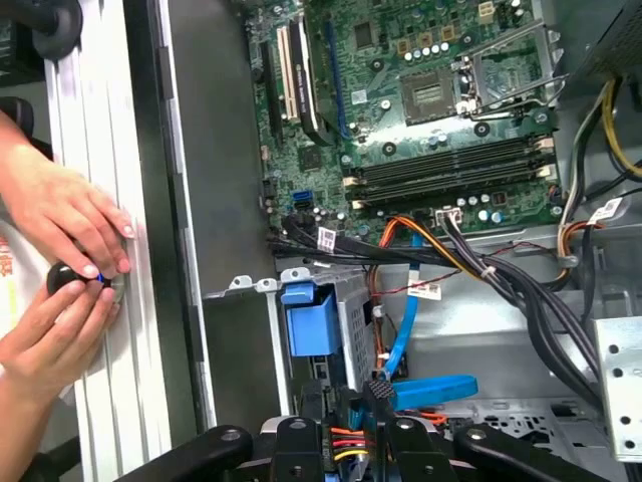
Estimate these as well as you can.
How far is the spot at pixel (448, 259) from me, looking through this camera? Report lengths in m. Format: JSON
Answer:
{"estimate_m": 0.277}
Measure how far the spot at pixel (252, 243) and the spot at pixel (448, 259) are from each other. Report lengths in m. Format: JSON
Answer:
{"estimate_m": 0.154}
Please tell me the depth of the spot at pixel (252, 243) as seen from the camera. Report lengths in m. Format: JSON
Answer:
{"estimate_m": 0.328}
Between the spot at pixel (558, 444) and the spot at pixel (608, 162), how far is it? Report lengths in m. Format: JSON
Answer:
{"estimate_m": 0.207}
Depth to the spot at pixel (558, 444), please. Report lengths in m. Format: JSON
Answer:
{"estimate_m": 0.264}
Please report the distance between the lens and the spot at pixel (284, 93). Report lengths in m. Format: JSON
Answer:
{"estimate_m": 0.364}
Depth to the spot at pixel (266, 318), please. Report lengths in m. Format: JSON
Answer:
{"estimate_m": 0.352}
